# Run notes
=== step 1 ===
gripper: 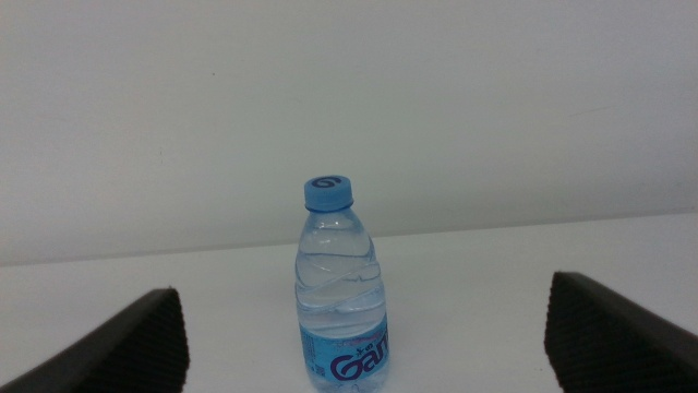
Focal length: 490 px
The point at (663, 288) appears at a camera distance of 18.1in.
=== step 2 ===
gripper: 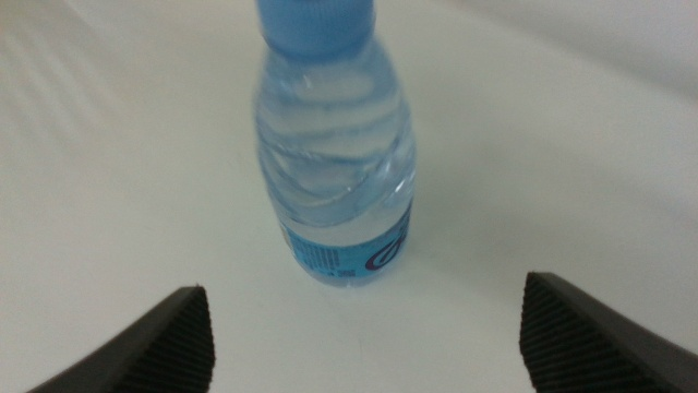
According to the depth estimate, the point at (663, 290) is 10.2in from the camera.
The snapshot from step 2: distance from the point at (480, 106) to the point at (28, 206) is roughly 11.4in
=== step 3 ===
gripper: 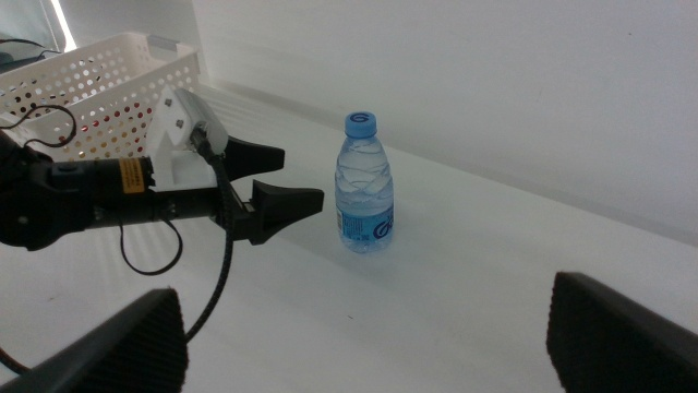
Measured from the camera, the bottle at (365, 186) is 20.7in away.
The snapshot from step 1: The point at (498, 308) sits 17.9in from the camera.
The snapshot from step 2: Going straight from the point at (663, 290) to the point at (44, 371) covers 12.6in.
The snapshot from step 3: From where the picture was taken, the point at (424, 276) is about 21.6in away.
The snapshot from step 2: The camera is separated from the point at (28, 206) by 11.6in.
